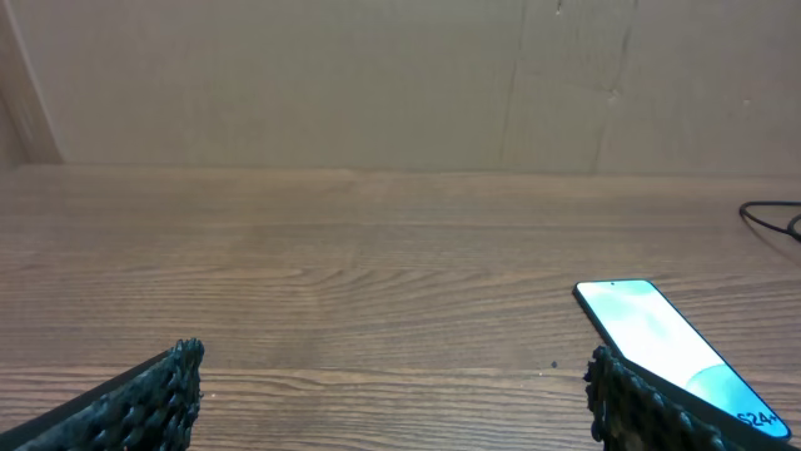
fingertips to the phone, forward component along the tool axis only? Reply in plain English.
Moving straight along its axis, the tool tip reaches the level of the phone after 191 millimeters.
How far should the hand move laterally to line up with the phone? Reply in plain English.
To be in line with the phone, the fingertips should slide 199 millimeters to the right.
